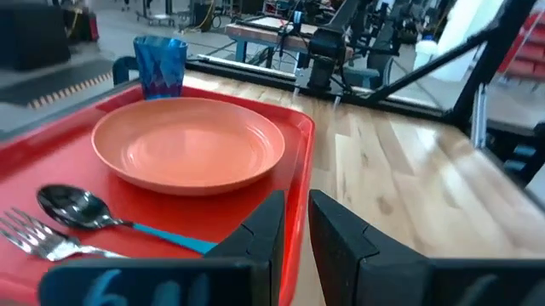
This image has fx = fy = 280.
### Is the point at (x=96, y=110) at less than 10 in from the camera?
no

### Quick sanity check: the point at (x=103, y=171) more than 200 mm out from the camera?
yes

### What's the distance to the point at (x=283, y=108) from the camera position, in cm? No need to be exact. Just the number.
55

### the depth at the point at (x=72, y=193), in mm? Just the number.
263

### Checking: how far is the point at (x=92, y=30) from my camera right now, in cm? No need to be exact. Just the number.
374

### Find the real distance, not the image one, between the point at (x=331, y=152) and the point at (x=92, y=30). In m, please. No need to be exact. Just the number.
4.51

